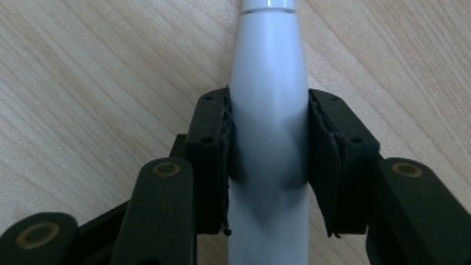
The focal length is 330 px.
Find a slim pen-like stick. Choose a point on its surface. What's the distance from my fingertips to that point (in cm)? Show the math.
Where the fingertips would meet: pixel (266, 120), depth ≈ 11.2 cm
Slim pen-like stick: pixel (268, 102), depth ≈ 8.6 cm
Ahead = object depth - fingertip depth = 8.6 - 11.2 = -2.6 cm
Right of the fingertips ≈ -0.1 cm
Down from the fingertips ≈ -0.7 cm
Distance = sqrt(ahead^2 + right^2 + down^2) = sqrt((-2.6)^2 + (-0.1)^2 + (-0.7)^2) = 2.7 cm
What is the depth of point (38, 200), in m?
0.109
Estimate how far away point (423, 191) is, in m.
0.063
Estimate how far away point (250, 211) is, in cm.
9.0
